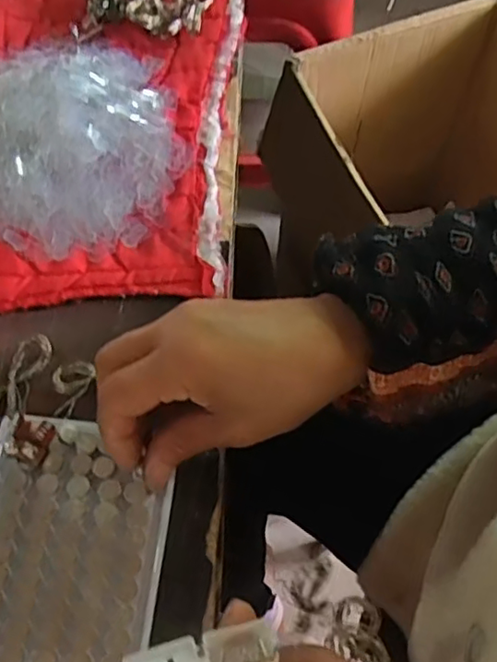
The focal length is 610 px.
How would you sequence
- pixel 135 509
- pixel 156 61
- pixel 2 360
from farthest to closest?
pixel 156 61 > pixel 2 360 > pixel 135 509

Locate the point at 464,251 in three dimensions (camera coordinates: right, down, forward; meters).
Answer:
(0.101, -0.036, 0.296)

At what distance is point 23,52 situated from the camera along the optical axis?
1.530 ft

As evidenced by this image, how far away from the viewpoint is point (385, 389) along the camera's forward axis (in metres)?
0.280

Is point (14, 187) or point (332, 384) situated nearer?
point (332, 384)

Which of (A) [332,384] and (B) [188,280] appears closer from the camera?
(A) [332,384]

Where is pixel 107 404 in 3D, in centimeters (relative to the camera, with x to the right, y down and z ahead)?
(-6.5, 3.4, 27.6)

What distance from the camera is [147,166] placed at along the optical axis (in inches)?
16.42

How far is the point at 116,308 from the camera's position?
1.222 feet

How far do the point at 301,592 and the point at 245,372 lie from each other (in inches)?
30.66

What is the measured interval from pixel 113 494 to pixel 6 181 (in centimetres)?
22.3

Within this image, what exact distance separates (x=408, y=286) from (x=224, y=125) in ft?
0.732

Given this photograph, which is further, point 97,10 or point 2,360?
point 97,10

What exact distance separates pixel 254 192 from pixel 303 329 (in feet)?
3.436

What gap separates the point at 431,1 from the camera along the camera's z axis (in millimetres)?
1673

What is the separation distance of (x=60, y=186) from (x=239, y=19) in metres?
0.200

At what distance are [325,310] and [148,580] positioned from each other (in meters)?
0.154

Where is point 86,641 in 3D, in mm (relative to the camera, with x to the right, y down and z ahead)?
(-76, 145, 269)

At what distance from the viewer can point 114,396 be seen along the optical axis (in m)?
0.271

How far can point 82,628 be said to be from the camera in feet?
0.891

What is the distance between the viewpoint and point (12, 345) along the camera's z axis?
355mm

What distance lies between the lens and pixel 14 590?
280 millimetres

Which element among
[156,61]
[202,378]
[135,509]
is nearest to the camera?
[202,378]
